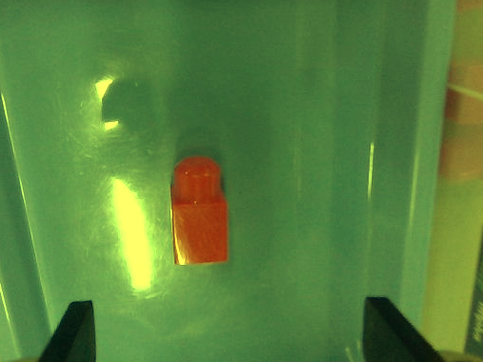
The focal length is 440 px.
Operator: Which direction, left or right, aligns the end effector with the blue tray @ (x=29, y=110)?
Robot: left
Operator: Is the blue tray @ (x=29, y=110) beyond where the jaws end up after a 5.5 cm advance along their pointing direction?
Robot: yes
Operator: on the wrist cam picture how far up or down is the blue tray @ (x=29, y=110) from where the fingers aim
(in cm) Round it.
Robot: up by 7 cm
